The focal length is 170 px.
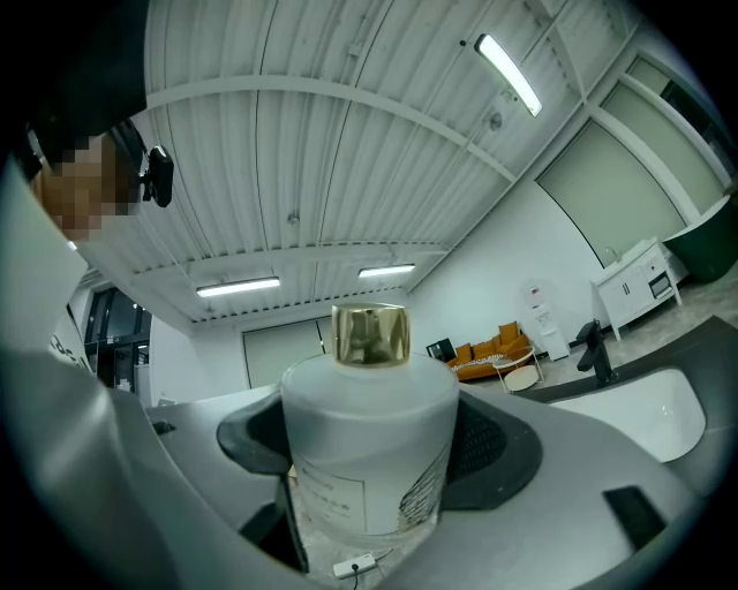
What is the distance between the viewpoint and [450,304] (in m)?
4.045

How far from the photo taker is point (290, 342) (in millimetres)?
3760

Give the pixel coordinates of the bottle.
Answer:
(369, 449)

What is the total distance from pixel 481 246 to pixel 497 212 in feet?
2.376

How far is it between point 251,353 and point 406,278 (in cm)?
434.6

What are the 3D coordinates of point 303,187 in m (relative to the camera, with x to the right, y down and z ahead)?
(-0.715, -1.150, 1.586)

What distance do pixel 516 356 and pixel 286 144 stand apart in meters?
3.866

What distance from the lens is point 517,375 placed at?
1.873 m

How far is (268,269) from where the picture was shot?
100.17 inches

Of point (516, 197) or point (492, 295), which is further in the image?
point (492, 295)

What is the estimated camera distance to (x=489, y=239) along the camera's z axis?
2.905 metres

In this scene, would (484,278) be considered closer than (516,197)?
No

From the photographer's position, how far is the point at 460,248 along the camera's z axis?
140.22 inches

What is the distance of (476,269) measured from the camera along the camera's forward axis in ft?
10.746

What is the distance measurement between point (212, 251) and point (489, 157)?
3805 mm

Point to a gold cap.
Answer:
(371, 335)

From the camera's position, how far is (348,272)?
11.587 ft

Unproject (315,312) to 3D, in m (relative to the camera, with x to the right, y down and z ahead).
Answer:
(-1.394, 0.411, 4.160)
